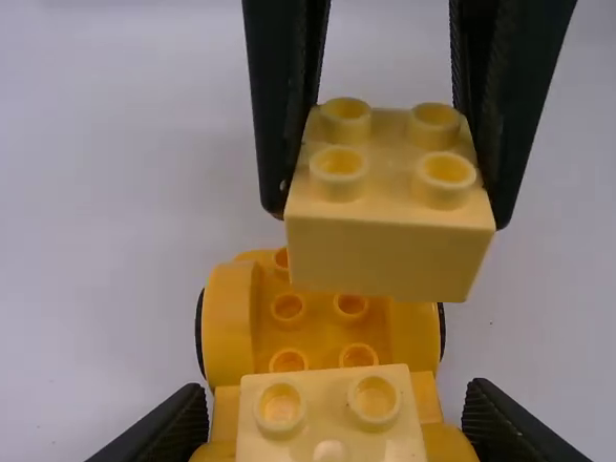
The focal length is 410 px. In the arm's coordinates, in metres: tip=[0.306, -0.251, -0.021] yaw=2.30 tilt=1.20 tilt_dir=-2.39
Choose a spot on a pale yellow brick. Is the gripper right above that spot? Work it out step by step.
Pale yellow brick: pixel (330, 454)
Going straight down, the gripper lands at: (337, 404)
Gap right in the image ≈ 0.000 m
Gap up in the image ≈ -0.018 m
Image right, in the arm's axes = (cos(yaw), sin(yaw)) = (cos(2.30), sin(2.30)) = (-0.666, 0.746)
Image up, in the arm's axes = (-sin(yaw), cos(yaw)) = (-0.746, -0.666)
Move = gap right × image right + gap up × image up = 0.000 × (-0.666, 0.746) + (-0.018) × (-0.746, -0.666) = (0.013, 0.012) m
New position = tip + move = (0.306, -0.251) + (0.013, 0.012) = (0.319, -0.239) m
Distance to move = √(0.013² + 0.012²) = 0.018 m
Lined up (within 0.02 m)? 0.018 < 0.02, so yes
